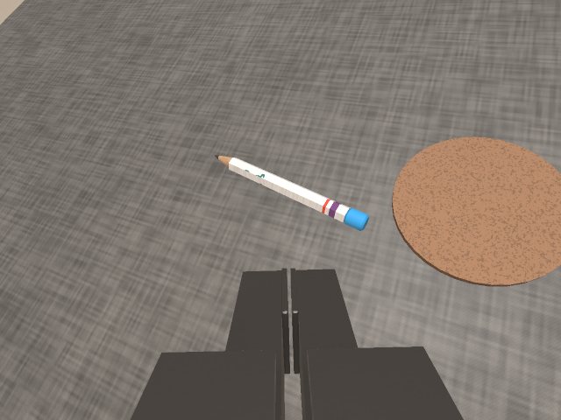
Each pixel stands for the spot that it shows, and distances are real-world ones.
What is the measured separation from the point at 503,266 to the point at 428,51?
165mm

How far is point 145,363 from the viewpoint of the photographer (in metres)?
0.175

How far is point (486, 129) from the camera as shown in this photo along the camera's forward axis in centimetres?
19.1

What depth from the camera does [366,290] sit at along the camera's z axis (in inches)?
6.53

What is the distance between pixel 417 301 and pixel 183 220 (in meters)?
0.152

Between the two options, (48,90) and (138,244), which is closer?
(138,244)

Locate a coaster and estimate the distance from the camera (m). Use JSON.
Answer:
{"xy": [480, 211], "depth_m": 0.167}

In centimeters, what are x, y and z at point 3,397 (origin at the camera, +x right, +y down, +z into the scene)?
(-16.5, 11.3, 18.5)

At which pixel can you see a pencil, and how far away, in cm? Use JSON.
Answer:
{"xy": [297, 192], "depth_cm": 19.0}

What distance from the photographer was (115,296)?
0.198 metres

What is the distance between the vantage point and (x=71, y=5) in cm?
39.5

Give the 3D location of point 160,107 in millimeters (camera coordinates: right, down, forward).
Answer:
(-104, -90, 269)

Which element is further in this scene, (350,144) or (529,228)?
(350,144)

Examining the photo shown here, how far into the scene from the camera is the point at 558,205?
0.159 m

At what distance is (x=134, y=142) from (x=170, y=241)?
104 millimetres

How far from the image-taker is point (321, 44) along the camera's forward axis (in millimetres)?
259

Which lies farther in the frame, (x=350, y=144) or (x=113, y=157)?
(x=113, y=157)

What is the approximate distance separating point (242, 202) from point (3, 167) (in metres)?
0.241

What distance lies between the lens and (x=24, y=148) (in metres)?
0.287
